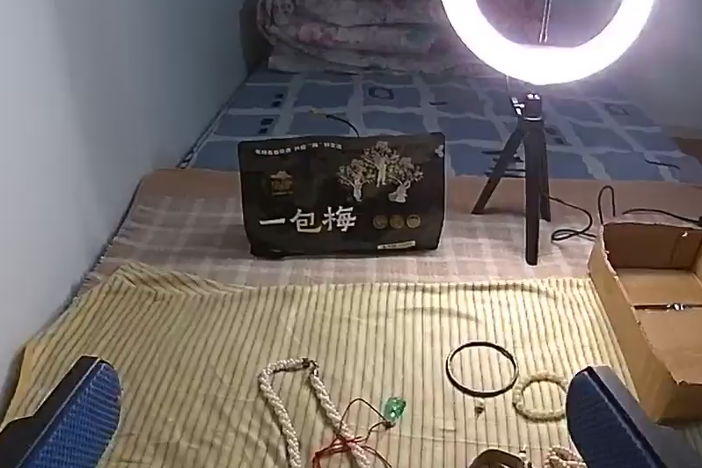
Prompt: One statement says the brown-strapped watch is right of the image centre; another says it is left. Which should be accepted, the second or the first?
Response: the first

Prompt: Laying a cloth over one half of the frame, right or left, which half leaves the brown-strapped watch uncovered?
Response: left

